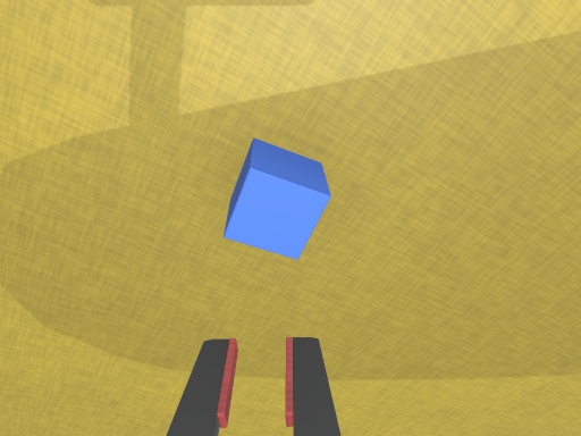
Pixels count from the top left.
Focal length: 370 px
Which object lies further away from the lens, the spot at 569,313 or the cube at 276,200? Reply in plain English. I'd go with the spot at 569,313.
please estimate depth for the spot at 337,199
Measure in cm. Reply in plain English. Estimated at 20.0 centimeters.
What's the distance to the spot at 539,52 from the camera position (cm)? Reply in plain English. Roughly 16.6 centimeters from the viewpoint.
